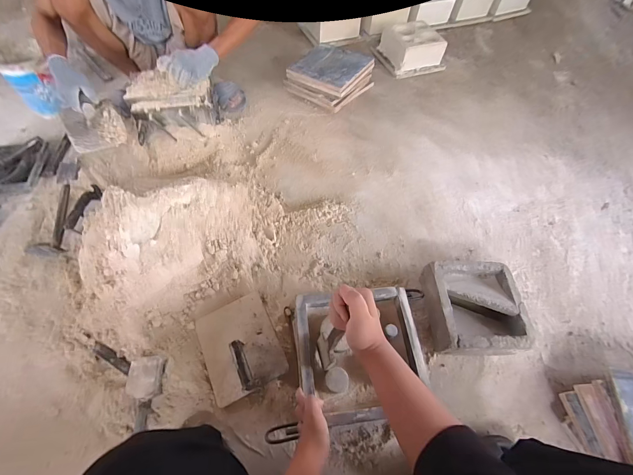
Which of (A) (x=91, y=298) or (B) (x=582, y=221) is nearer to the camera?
(A) (x=91, y=298)

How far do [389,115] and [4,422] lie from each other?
1.294 m

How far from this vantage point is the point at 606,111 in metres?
1.124

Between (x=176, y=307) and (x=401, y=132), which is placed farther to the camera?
(x=401, y=132)

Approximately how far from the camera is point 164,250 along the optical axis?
0.704 metres

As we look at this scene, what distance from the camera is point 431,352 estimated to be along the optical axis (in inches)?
28.13

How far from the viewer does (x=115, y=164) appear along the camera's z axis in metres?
0.960

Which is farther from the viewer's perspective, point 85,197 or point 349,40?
point 349,40

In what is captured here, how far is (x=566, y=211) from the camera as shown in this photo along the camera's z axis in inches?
35.59

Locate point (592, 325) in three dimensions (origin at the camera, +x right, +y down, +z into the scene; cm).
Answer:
(68.8, 21.9, 75.7)

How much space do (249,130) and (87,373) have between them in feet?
2.729

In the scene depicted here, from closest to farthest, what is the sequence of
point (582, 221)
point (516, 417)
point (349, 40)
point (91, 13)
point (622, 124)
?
1. point (516, 417)
2. point (91, 13)
3. point (582, 221)
4. point (622, 124)
5. point (349, 40)

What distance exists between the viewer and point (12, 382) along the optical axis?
0.651m

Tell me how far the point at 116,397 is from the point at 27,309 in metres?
0.324

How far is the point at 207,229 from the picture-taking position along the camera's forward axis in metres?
0.762

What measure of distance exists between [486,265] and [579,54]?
1264 mm

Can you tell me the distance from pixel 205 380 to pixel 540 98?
1.515m

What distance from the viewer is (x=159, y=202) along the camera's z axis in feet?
2.300

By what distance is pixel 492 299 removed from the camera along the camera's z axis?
68.6 centimetres

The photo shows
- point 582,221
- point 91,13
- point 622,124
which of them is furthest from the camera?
point 622,124

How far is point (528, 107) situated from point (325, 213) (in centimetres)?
93.0

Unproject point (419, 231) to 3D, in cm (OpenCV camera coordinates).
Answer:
(29.6, -1.6, 87.4)

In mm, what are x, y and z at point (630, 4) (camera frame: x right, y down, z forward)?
(1577, -1172, 1527)
